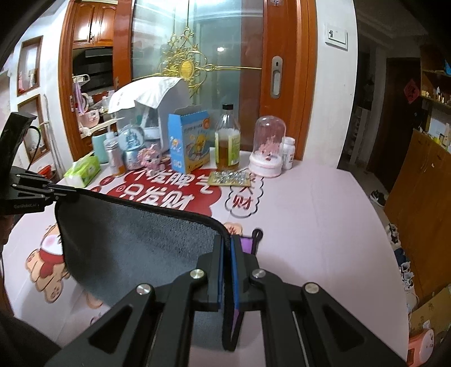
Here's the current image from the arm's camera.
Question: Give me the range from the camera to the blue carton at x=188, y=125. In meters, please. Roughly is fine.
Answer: 0.44m.

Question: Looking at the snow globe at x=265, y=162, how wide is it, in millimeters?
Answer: 89mm.

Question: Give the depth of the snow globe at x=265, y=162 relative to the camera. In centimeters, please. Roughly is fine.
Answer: 49cm.

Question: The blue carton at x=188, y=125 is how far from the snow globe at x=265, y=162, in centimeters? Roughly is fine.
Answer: 24cm.

